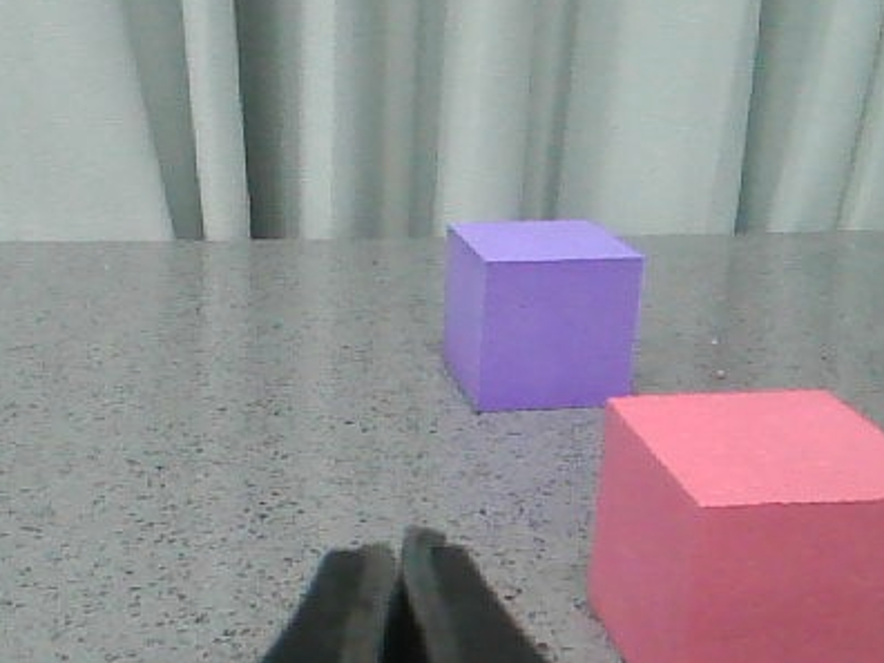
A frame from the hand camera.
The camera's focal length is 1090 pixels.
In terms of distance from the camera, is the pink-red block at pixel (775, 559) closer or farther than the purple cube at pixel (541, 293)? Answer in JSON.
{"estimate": "closer"}
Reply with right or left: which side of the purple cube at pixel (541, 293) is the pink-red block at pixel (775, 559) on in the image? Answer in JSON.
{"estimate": "right"}
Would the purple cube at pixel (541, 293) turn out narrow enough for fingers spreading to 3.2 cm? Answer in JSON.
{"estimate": false}
